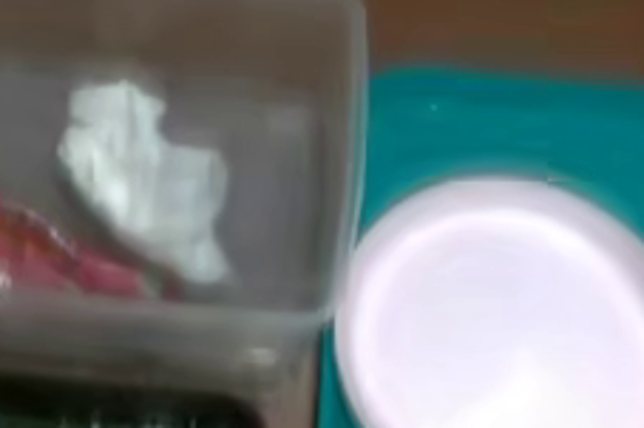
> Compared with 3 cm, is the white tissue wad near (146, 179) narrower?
nope
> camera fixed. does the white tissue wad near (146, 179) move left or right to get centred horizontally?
right
